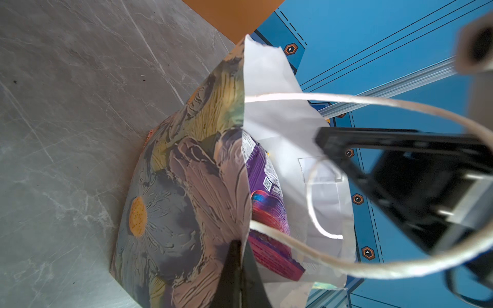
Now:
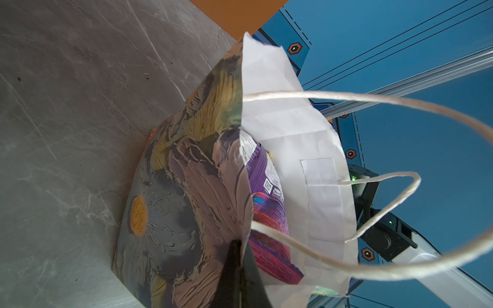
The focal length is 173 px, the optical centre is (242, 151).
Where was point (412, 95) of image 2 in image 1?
[407, 93]
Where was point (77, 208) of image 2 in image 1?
[74, 210]
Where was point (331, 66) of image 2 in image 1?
[326, 66]
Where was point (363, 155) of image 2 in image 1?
[361, 154]
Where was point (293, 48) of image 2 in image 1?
[289, 48]
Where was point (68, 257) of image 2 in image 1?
[66, 259]
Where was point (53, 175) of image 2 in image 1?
[49, 177]
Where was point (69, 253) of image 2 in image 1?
[67, 256]
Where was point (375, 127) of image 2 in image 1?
[372, 125]
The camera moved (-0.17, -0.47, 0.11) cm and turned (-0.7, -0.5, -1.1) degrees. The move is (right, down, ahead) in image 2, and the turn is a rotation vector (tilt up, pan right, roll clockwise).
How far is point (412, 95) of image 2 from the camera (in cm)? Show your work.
Match in image 1: (407, 93)
Lens distortion: small
Corrected for the turn = (407, 93) rotated by (0.7, 0.5, 1.1) degrees = (412, 93)
Shift in y = 93 - 95 = -2 px, too small to triangulate
Estimated depth ≈ 69.7 cm
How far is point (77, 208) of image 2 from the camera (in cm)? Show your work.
Match in image 1: (74, 210)
Lens distortion: small
Corrected for the turn = (74, 210) rotated by (0.7, 0.5, 1.1) degrees = (76, 204)
Shift in y = 204 - 208 = -4 px, too small to triangulate
Estimated depth ≈ 22.8 cm
